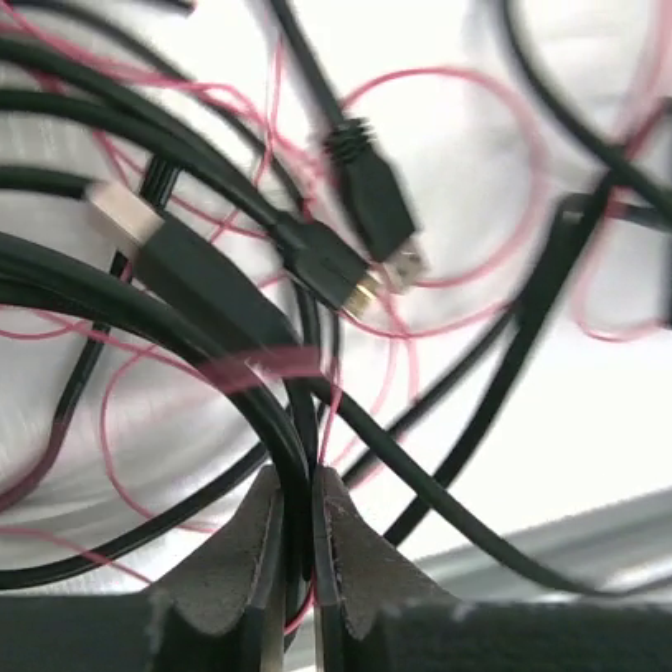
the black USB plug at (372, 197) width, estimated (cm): 1.6
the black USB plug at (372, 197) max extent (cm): 4.6
